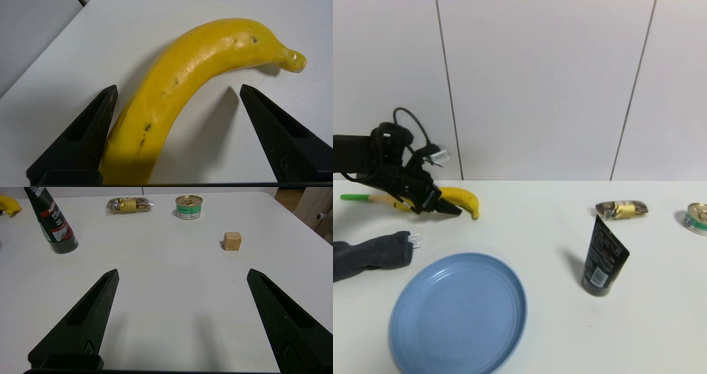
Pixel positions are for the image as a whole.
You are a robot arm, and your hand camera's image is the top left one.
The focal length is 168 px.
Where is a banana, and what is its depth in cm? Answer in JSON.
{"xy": [166, 101], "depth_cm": 9.7}
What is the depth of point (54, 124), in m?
0.137
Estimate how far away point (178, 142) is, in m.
0.137
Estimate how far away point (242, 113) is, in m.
0.139
